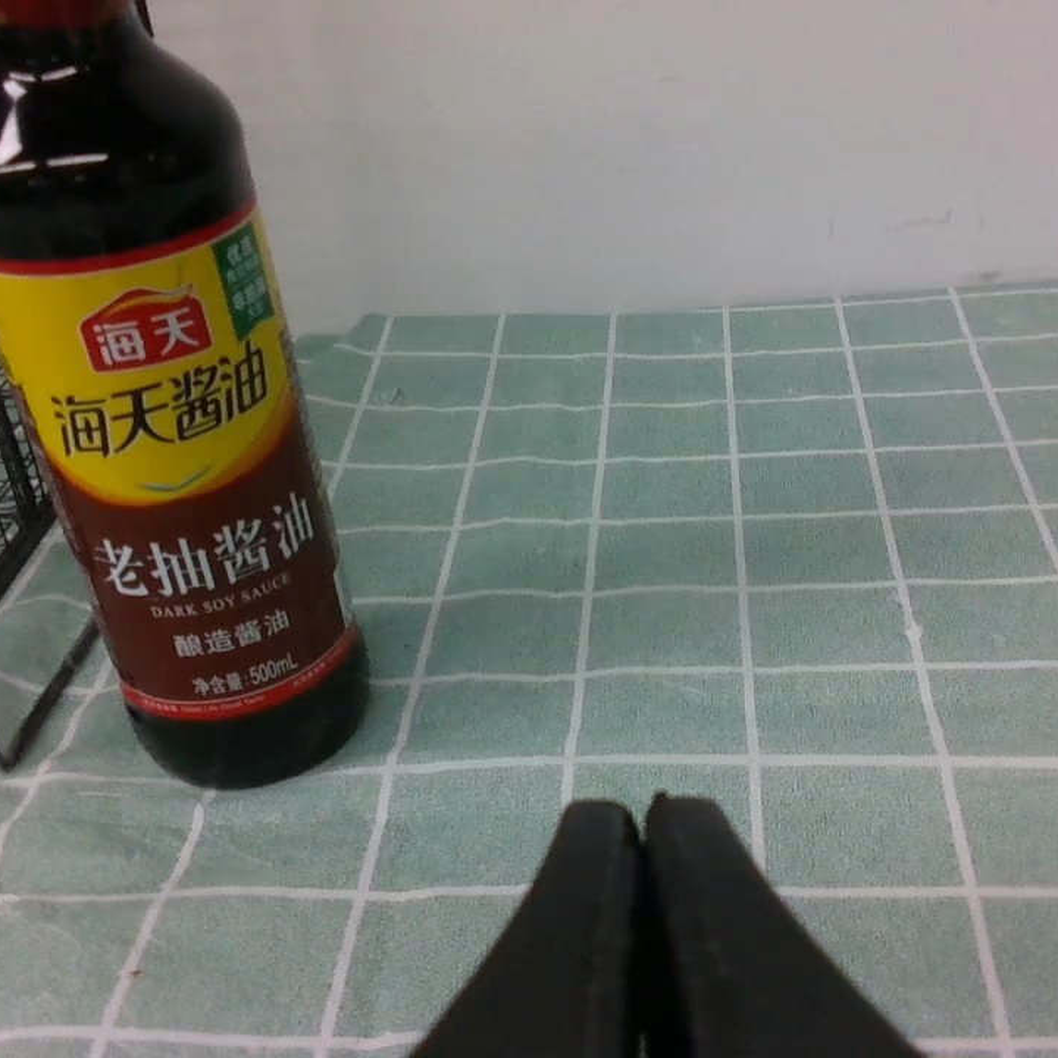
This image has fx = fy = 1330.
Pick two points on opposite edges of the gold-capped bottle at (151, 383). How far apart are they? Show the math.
Real span: about 6.1 cm
Opposite edges: (23, 414), (292, 350)
Span in the image = sqrt((292 - 23)^2 + (414 - 350)^2) = 277 px
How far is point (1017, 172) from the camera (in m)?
0.58
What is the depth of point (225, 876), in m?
0.38
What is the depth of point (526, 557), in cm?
48.5
